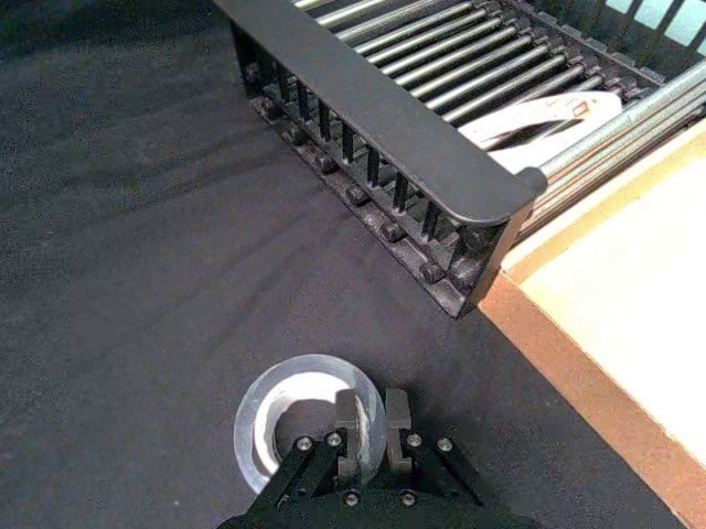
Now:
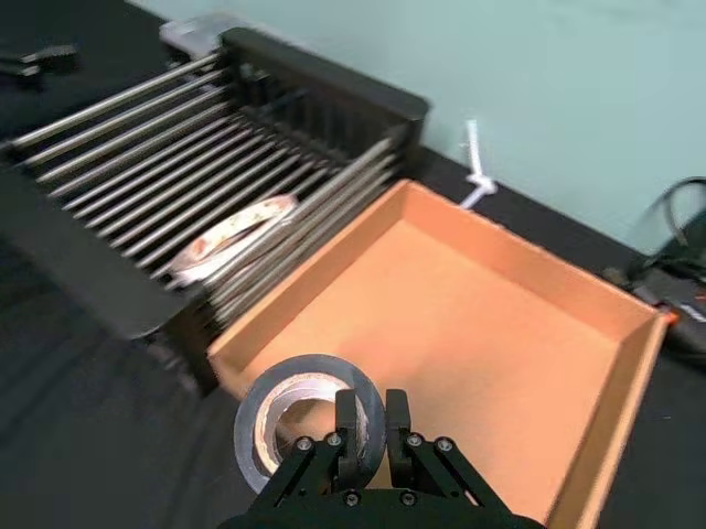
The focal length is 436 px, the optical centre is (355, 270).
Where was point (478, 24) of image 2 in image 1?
out of view
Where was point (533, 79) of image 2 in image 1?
out of view
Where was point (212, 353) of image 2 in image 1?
[505, 266]
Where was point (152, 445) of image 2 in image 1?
[398, 357]
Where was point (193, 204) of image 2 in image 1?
[438, 94]
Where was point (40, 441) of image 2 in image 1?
[277, 320]
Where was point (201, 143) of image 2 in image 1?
[447, 27]
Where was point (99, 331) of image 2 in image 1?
[335, 215]
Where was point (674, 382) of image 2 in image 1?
out of view
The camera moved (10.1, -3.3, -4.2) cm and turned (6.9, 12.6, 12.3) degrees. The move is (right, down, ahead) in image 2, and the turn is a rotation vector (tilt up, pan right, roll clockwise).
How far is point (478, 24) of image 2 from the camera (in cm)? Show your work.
Match in image 1: out of view, so can't triangulate
Estimated depth ~ 34.9 cm
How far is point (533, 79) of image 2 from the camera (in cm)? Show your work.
Match in image 1: out of view, so can't triangulate
Estimated depth ~ 34.5 cm
